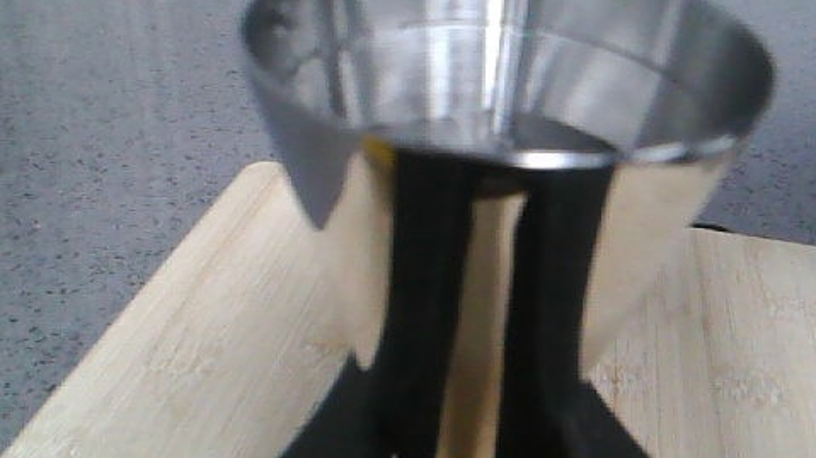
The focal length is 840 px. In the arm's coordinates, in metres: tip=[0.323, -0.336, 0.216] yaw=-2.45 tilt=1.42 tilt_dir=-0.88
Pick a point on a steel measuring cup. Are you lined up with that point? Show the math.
Steel measuring cup: at (505, 118)
Where the gripper would land if lowered straight down: (461, 407)
Error right in the picture ≈ 0.003 m
Error up in the picture ≈ -0.001 m
Picture right, in the arm's axes = (cos(yaw), sin(yaw)) = (cos(-2.45), sin(-2.45)) = (-0.770, -0.638)
Picture up, in the arm's axes = (-sin(yaw), cos(yaw)) = (0.638, -0.770)
Move = error right * picture right + error up * picture up = 0.003 * (-0.770, -0.638) + (-0.001) * (0.638, -0.770) = (-0.003, -0.001) m
Target = tip + move = (0.323, -0.336) + (-0.003, -0.001) = (0.320, -0.337) m
Distance to move = sqrt((-0.003)^2 + (-0.001)^2) = 0.003 m
Lined up (within 0.02 m)? 0.003 < 0.02, so yes
